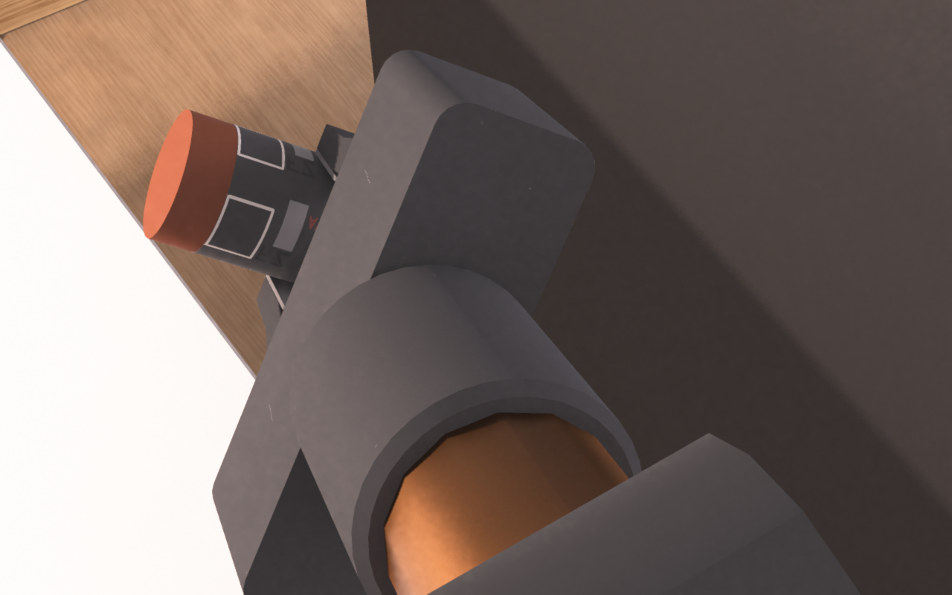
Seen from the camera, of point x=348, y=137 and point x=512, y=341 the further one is point x=348, y=137.
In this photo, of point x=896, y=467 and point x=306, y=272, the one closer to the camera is point x=306, y=272.
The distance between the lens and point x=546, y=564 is 11.7 in.
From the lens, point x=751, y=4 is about 38.9 in away.
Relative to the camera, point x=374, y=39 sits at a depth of 64.3 in.
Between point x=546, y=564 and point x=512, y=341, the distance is 3.8 in.
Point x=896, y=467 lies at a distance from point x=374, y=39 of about 27.3 in.
